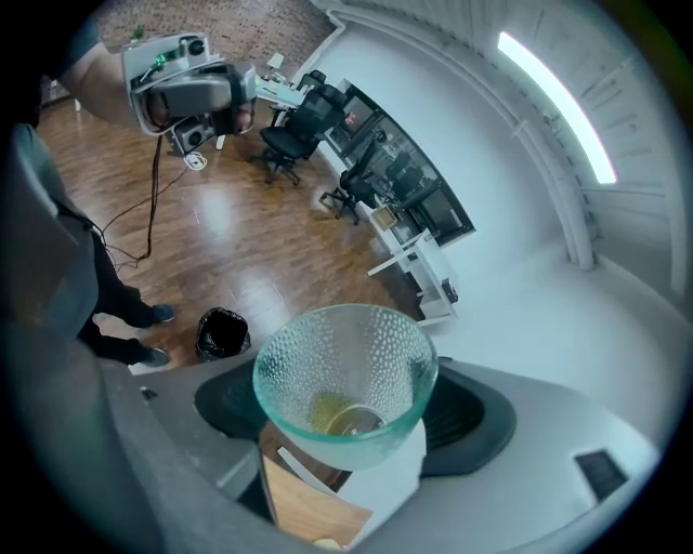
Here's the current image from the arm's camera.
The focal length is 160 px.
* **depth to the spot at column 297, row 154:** 1348 millimetres
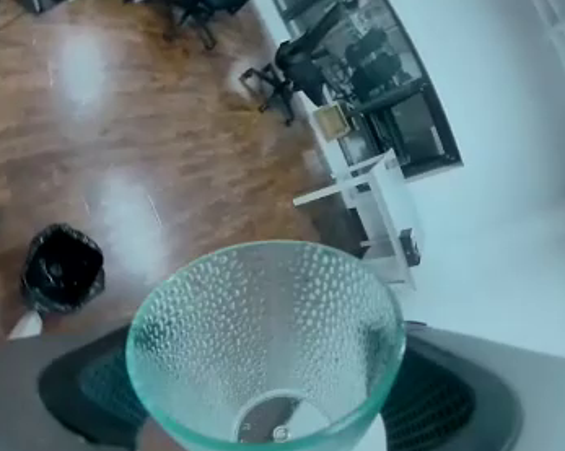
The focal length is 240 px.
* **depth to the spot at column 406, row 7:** 1696 millimetres
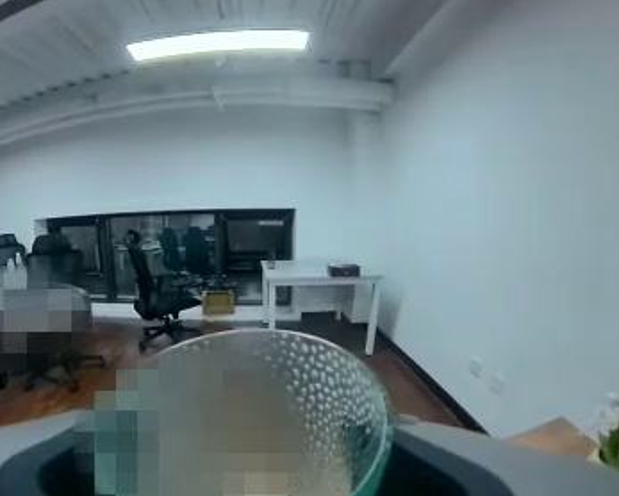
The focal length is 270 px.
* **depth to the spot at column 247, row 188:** 2931 millimetres
